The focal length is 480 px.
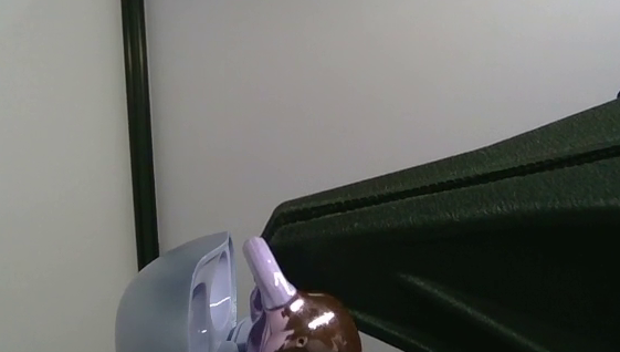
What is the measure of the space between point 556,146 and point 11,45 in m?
0.739

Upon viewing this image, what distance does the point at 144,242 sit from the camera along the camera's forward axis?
0.874m

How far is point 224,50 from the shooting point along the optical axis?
0.788 m

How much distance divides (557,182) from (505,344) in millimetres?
29

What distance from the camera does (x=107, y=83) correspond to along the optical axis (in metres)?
0.805

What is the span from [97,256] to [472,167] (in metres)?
0.813

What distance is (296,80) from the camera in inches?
29.41

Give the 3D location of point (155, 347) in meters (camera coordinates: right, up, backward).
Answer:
(-0.027, -0.029, -0.082)

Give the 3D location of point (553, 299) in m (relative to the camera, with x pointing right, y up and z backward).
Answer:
(0.040, -0.020, -0.080)

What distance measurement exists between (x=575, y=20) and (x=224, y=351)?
0.650 metres

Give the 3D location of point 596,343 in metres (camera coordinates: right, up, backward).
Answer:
(0.047, -0.028, -0.082)

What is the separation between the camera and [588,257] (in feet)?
0.252

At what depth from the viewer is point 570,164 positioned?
79mm

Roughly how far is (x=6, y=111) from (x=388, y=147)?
1.752ft

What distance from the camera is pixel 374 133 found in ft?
2.334

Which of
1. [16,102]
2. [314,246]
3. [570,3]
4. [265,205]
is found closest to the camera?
[314,246]

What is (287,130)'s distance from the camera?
0.763m

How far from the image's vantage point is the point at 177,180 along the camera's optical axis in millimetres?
859

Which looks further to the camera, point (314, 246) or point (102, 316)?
point (102, 316)

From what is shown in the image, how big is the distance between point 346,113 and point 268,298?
65.7 centimetres

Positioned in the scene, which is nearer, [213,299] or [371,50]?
[213,299]

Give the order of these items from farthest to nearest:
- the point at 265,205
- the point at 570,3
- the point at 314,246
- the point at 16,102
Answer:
the point at 265,205 > the point at 16,102 > the point at 570,3 > the point at 314,246
